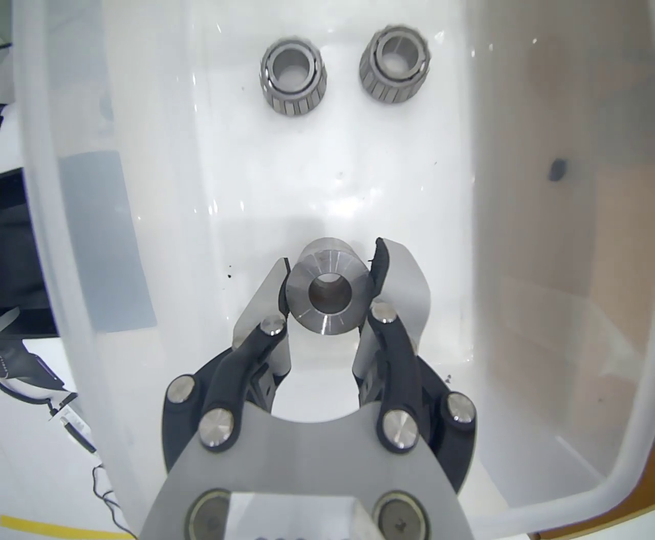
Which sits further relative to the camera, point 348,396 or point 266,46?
point 348,396

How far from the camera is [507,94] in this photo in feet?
0.372

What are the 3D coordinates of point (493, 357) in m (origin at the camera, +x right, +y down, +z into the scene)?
(0.107, 0.058, 0.145)

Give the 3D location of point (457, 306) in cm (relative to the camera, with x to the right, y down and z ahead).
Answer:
(9.2, 2.9, 16.1)

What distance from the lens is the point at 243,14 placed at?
5.44 inches

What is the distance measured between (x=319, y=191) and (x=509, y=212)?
0.107m

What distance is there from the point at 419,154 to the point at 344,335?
127 mm

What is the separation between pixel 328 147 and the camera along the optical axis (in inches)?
5.91

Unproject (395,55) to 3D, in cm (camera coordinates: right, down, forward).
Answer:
(4.4, -11.8, 13.3)

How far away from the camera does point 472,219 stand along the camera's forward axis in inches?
5.92

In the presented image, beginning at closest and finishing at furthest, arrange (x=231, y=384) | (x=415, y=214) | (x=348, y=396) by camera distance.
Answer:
(x=231, y=384)
(x=415, y=214)
(x=348, y=396)

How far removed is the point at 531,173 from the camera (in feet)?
0.352

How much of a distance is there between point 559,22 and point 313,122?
0.120 m

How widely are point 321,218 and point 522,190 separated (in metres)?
0.108

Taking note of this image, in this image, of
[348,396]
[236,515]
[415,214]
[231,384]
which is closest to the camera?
[236,515]

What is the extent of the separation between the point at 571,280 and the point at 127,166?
24.5 centimetres

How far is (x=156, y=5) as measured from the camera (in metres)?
0.137

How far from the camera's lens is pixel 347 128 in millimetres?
148

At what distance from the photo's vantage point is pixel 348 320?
0.108 metres

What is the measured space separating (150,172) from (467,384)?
258 millimetres

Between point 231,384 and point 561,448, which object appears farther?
point 561,448

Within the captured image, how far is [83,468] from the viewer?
29.61 inches

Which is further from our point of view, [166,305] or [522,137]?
[166,305]
